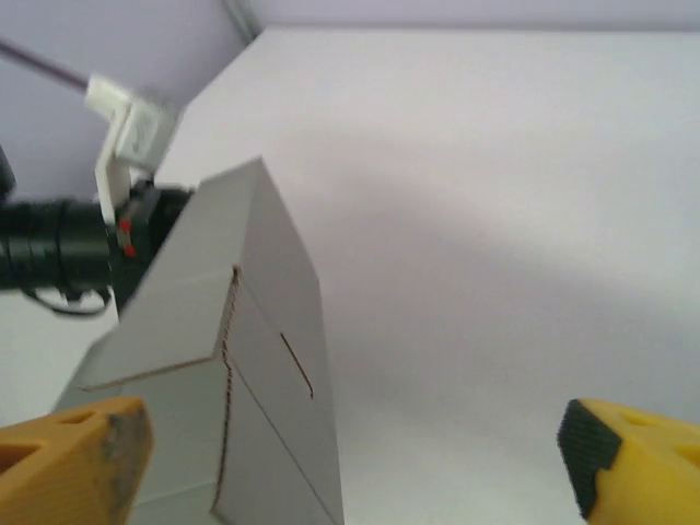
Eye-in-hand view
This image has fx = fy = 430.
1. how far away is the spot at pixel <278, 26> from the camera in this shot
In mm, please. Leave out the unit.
762
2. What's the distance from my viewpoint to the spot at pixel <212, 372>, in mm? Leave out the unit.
130
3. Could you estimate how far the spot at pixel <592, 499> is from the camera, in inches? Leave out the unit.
3.3
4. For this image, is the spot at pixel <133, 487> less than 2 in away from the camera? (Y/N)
N
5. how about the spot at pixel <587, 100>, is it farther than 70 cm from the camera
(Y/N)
N
